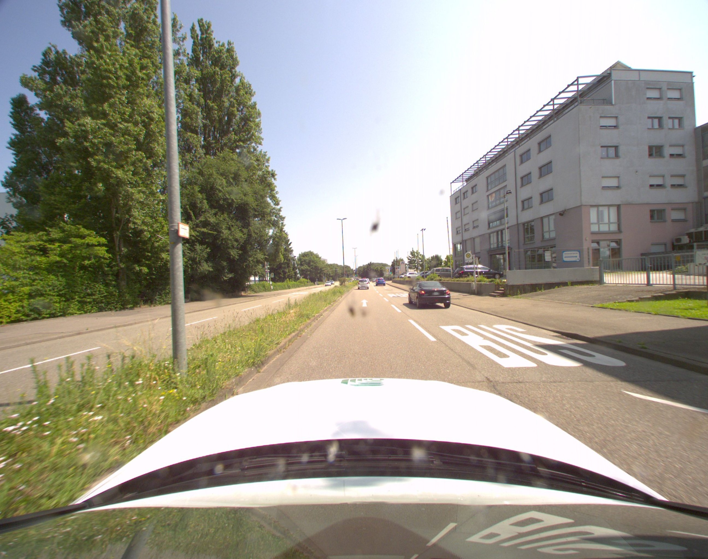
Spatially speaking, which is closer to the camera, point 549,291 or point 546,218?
point 549,291

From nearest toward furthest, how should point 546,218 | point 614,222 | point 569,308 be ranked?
point 569,308 < point 614,222 < point 546,218

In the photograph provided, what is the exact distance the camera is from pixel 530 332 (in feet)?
23.6

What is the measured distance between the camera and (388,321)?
9.57 meters

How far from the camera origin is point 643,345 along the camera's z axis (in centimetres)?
512

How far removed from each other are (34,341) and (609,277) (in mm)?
30723

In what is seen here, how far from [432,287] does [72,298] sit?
64.2 ft

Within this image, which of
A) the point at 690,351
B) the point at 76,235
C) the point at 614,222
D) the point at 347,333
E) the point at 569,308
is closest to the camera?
the point at 690,351

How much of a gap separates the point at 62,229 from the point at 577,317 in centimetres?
2481

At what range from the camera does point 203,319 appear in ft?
41.0

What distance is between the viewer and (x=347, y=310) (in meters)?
13.0

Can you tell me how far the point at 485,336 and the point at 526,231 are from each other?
32919 millimetres

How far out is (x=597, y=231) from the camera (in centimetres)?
2562

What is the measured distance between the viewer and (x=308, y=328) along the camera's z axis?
834 cm

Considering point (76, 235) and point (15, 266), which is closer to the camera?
point (15, 266)

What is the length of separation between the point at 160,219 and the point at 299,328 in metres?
18.5

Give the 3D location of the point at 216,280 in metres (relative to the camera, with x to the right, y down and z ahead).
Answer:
(-15.43, 0.26, 28.63)

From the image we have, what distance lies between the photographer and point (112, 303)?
16870mm

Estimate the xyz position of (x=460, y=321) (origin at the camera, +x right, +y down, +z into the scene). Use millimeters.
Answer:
(3528, 1483, 9189)

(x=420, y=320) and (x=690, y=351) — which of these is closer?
(x=690, y=351)

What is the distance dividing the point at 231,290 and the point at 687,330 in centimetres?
3373

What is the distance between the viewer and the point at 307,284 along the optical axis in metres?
76.5

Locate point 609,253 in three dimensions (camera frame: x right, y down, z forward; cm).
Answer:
(2426, -231, 2561)
